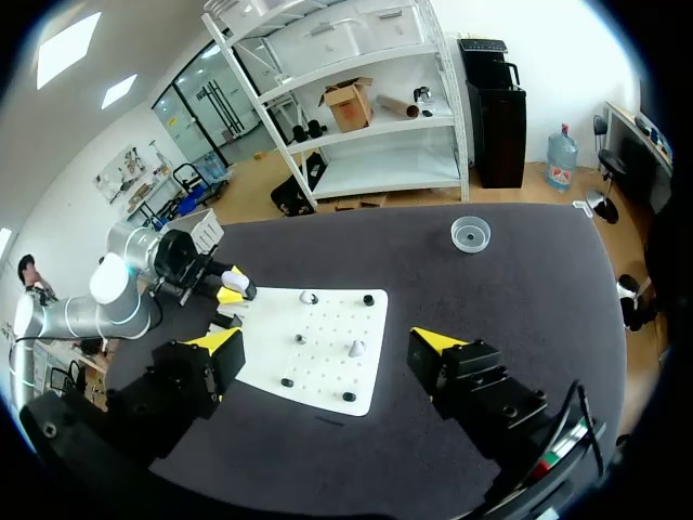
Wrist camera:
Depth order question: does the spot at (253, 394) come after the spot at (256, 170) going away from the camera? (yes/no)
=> No.
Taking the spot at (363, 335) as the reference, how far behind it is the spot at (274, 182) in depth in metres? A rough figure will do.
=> 2.3 m.
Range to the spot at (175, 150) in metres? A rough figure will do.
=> 3.4 m.
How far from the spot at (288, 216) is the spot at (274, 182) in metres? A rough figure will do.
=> 0.9 m.
